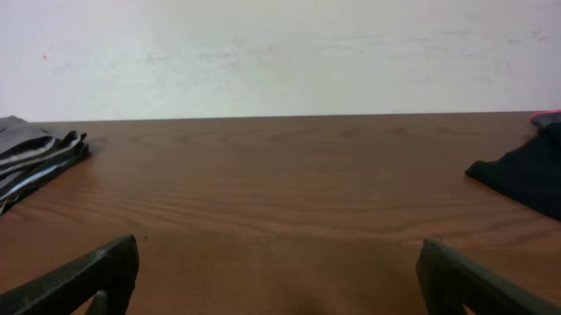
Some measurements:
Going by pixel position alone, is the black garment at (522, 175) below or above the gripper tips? above
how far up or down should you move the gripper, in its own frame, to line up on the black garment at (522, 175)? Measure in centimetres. 10.2 centimeters down
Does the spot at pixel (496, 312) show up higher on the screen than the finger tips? no
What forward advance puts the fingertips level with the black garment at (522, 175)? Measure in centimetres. 25.0 centimeters
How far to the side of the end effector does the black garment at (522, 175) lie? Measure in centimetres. 31.3 centimeters right
